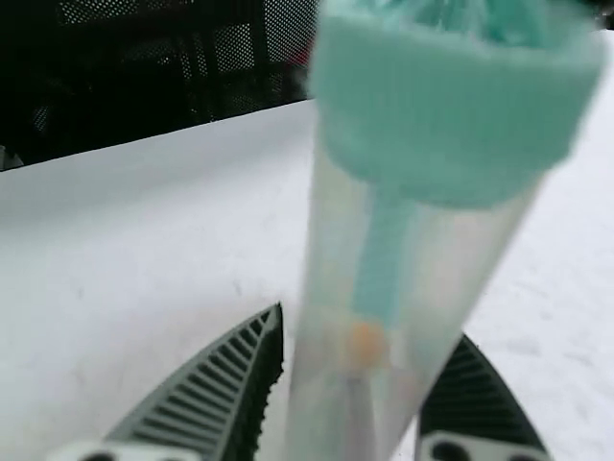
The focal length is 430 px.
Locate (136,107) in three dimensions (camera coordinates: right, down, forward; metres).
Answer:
(-0.205, -0.152, 0.521)

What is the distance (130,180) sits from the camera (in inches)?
15.47

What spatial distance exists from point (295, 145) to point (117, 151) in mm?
177

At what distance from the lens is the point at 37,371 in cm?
26.5

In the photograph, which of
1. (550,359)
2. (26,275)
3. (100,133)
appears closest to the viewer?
(550,359)

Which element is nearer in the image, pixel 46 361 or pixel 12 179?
pixel 46 361

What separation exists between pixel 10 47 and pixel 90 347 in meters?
0.355

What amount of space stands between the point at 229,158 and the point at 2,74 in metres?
0.277

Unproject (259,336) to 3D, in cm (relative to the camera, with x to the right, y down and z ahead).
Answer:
(-1.2, 2.6, 11.2)

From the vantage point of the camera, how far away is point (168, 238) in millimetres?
334

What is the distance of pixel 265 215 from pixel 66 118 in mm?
337

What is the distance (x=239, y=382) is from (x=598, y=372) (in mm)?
219

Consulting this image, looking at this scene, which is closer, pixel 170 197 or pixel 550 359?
pixel 550 359

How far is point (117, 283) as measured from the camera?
0.307 meters

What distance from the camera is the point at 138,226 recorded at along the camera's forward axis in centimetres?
34.9

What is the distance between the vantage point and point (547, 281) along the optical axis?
272 mm

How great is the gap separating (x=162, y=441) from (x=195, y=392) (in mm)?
14

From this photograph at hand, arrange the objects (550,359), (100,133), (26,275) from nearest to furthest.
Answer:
(550,359)
(26,275)
(100,133)

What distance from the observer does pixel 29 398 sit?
0.831 ft

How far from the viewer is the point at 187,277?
0.995 ft

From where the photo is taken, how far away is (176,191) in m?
0.374

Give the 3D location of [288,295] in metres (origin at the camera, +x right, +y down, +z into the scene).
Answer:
(-0.012, 0.039, 0.276)
